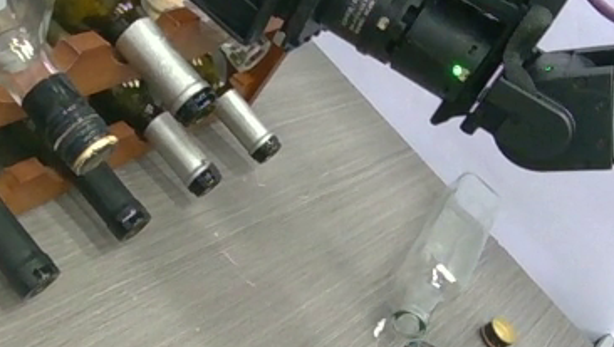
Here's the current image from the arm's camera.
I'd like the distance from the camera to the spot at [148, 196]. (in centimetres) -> About 57.6 cm.
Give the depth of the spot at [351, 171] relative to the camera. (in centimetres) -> About 78.3 cm.
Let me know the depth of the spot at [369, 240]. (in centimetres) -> About 71.6 cm.
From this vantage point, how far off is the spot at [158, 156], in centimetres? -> About 61.5 cm.
